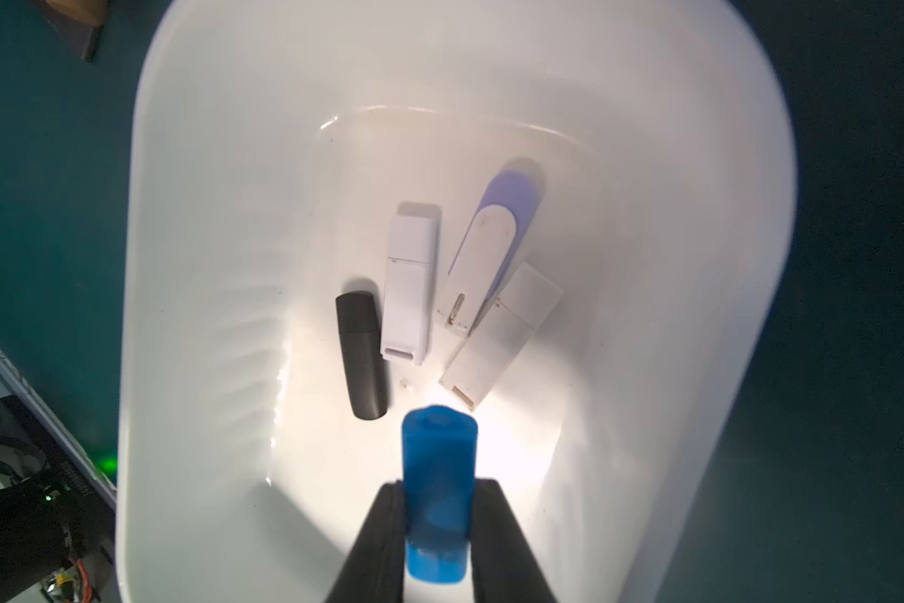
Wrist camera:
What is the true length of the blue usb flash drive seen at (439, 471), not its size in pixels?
4.1 centimeters.
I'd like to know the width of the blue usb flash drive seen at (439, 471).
1.5 centimeters.
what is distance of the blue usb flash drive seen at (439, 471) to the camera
8.3 centimeters.
